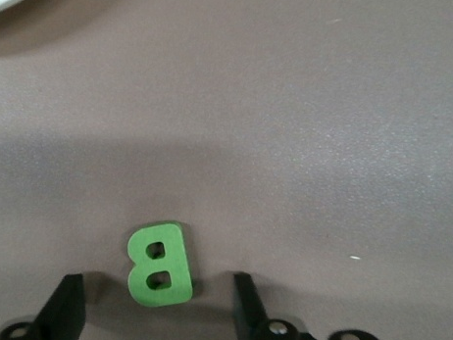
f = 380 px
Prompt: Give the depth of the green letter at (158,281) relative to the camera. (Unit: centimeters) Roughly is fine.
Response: Depth: 16 cm.

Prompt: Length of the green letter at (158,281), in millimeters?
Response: That's around 32 mm.

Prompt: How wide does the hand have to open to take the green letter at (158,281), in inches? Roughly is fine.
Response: Probably around 1 in.

